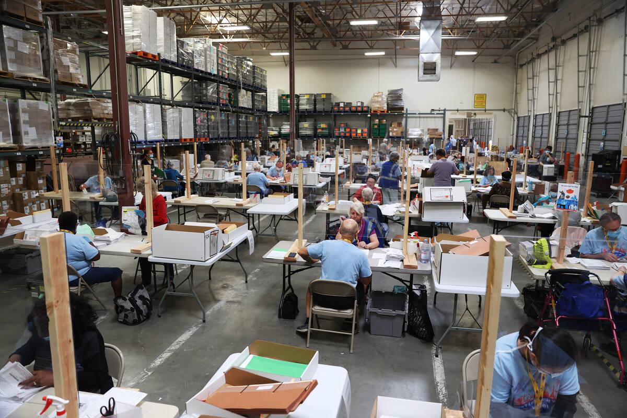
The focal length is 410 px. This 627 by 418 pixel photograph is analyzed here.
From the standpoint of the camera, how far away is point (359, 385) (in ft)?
12.2

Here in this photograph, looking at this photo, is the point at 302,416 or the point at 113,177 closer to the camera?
the point at 302,416

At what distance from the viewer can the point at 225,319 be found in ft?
16.6

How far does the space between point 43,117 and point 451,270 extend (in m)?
7.82

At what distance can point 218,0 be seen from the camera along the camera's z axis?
51.8ft

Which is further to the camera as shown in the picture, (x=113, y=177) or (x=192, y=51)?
(x=192, y=51)

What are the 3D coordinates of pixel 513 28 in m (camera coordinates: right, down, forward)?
(9.27, -8.38, 19.05)

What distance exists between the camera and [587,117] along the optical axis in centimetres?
1410

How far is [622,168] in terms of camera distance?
11469 mm

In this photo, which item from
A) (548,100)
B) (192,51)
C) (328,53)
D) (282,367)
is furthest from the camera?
(328,53)

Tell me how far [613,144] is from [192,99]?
13.3 metres

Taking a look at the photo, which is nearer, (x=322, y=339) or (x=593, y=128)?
(x=322, y=339)

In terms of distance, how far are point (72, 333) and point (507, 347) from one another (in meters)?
1.99

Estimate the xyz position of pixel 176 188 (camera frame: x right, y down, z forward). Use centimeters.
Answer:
(-339, -50, 1014)

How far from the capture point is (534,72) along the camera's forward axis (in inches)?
764

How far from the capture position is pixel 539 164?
15.3 m

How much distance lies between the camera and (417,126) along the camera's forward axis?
22812 mm

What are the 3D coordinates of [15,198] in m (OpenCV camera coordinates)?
(-5.77, -0.21, 7.95)

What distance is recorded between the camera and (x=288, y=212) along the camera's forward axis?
698cm

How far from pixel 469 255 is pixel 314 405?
250cm

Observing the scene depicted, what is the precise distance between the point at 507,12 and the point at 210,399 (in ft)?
56.3

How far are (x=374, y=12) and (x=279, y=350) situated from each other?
2017 centimetres

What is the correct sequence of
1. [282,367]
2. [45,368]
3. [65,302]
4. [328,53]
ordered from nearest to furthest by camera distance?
[65,302]
[45,368]
[282,367]
[328,53]
